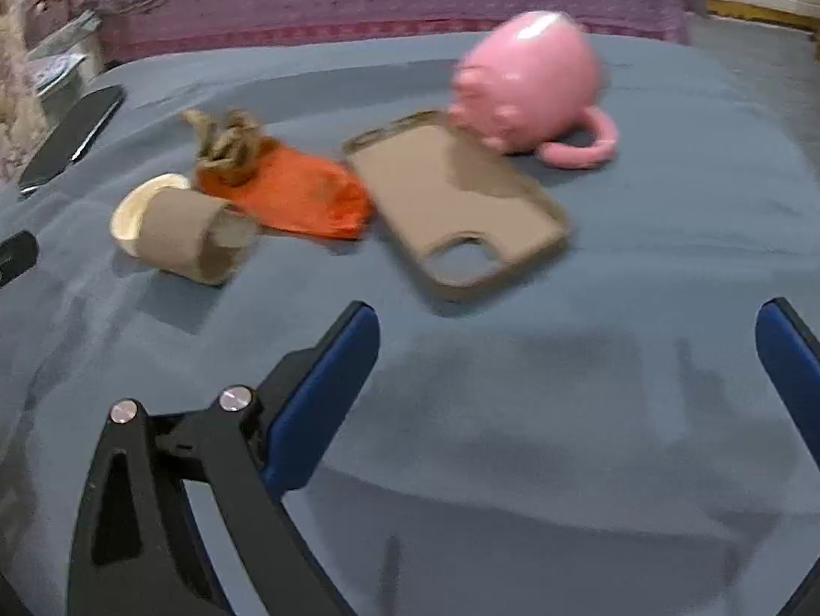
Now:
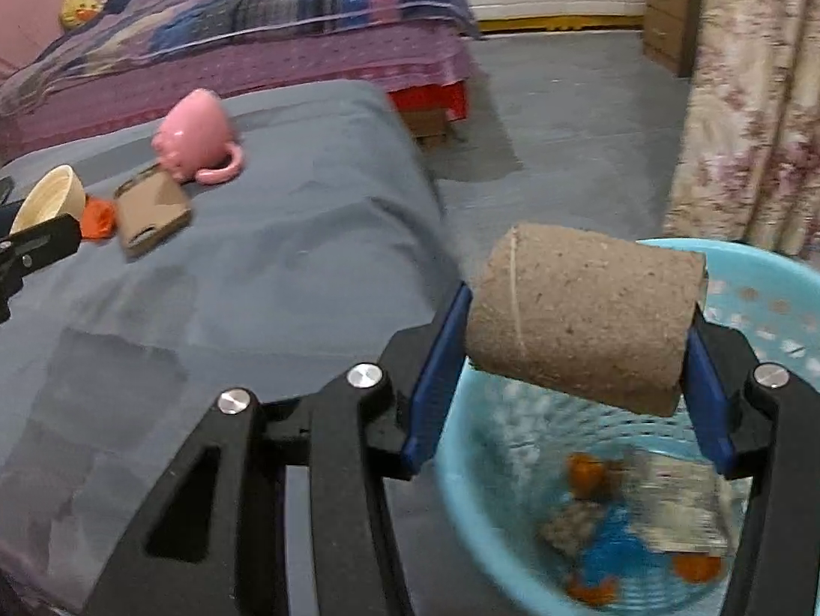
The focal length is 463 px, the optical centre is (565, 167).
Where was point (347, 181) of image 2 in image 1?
[816, 208]
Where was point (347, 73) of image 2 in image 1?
hidden
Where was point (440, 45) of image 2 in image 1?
[663, 14]
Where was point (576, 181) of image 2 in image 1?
hidden
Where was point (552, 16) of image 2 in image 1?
[725, 1]
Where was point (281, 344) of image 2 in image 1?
out of view
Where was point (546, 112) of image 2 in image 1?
hidden
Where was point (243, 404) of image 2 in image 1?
on the gripper
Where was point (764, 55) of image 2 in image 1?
out of view
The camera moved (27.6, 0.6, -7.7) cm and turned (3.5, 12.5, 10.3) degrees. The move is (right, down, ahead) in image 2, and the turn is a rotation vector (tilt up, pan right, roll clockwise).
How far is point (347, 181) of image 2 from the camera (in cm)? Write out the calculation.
In image 1: (816, 208)
Lens distortion: too large to triangulate
Estimated depth: about 35.0 cm
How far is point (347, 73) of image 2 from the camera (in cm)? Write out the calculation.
In image 1: hidden, so can't triangulate
Estimated depth: about 117.6 cm
